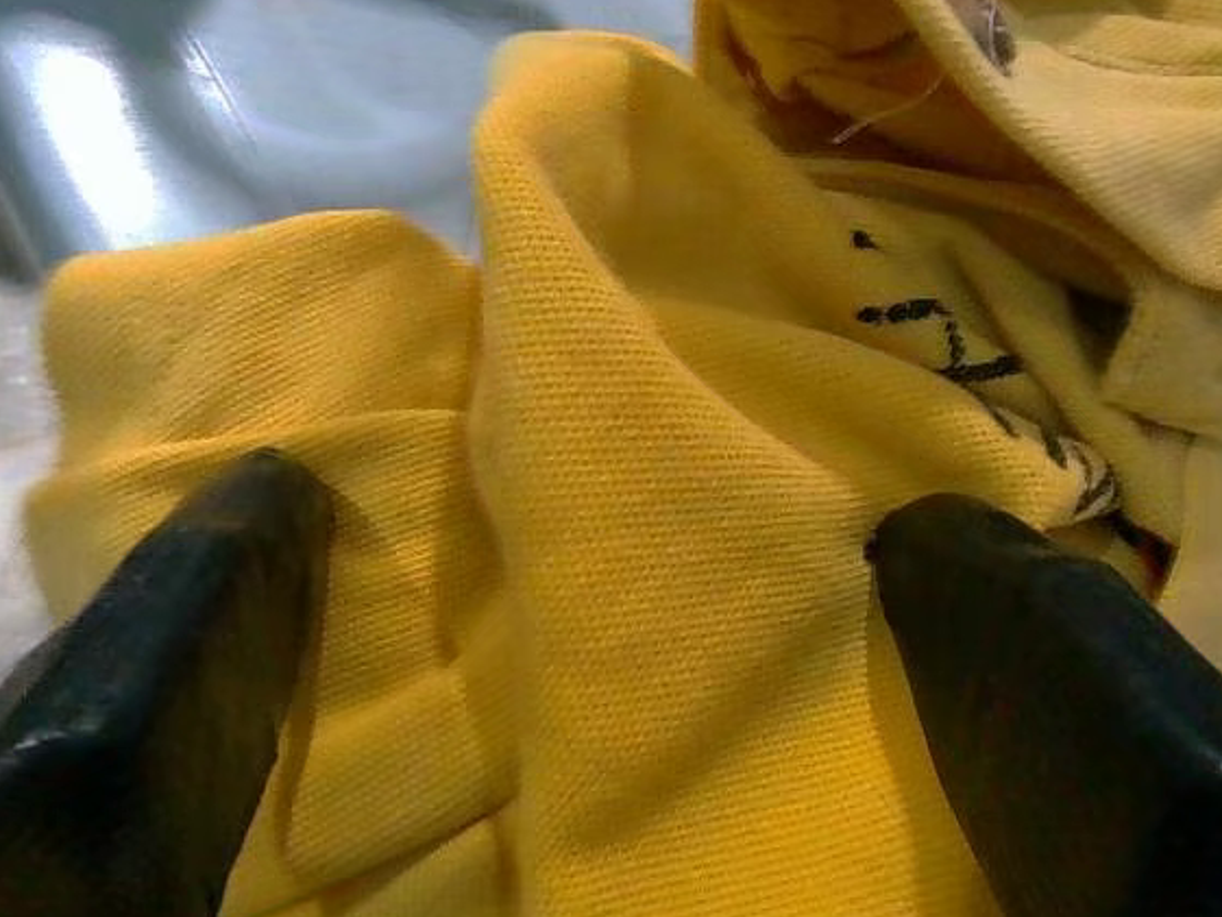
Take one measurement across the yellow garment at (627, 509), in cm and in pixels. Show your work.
Real size ≈ 13.8 cm
Edges: (33, 551), (1178, 472)
Size in pixels = √((1178 − 33)² + (551 − 472)²) = 1148 px
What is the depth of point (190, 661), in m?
0.07
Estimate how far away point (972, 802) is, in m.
0.09
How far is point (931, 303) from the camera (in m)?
0.11
